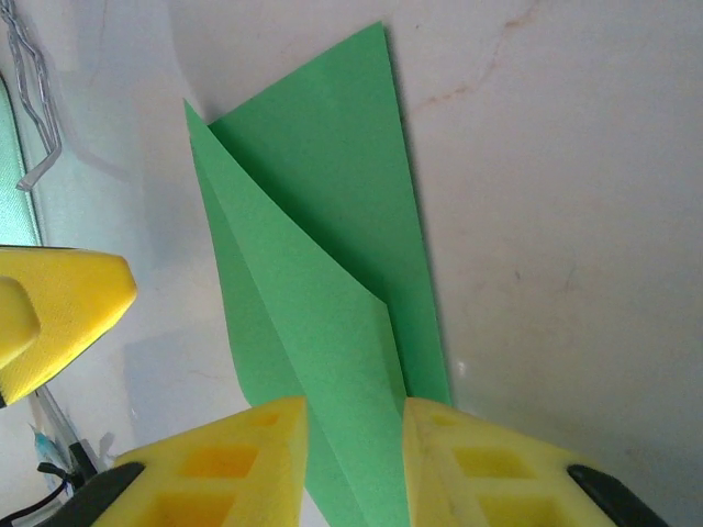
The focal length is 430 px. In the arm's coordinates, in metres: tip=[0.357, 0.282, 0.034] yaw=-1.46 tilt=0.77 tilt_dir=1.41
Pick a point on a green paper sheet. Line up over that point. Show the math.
Green paper sheet: at (319, 137)
Where the gripper would land: (399, 389)
Offset right in the picture ≈ -0.030 m
Offset up in the picture ≈ 0.059 m
Picture right, in the arm's axes = (cos(yaw), sin(yaw)) = (cos(-1.46), sin(-1.46)) = (0.111, -0.994)
Picture up, in the arm's axes = (-sin(yaw), cos(yaw)) = (0.994, 0.111)
Move = offset right × picture right + offset up × picture up = -0.030 × (0.111, -0.994) + 0.059 × (0.994, 0.111) = (0.055, 0.036) m
Goal = tip + move = (0.357, 0.282) + (0.055, 0.036) = (0.412, 0.318) m
Length of the move = √(0.055² + 0.036²) = 0.066 m
Lined up before moving (within 0.02 m)? 0.066 ≥ 0.02, so no
